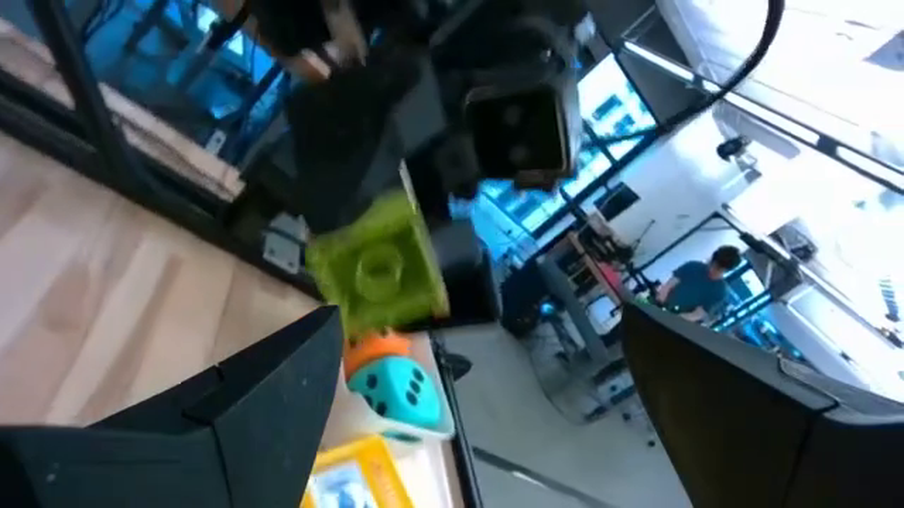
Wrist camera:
Must the end effector translate rightward to align with the yellowish translucent bin at column 356, row 480? Answer yes or no.
=> no
Vertically, in the tool's frame, how far is it from the tool tip's line to the yellowish translucent bin at column 356, row 480 in cm?
=> 29.2 down
Compute the distance along the gripper's forward axis from the finger tips to the yellowish translucent bin at column 356, row 480. I need it in cm.
=> 22.9
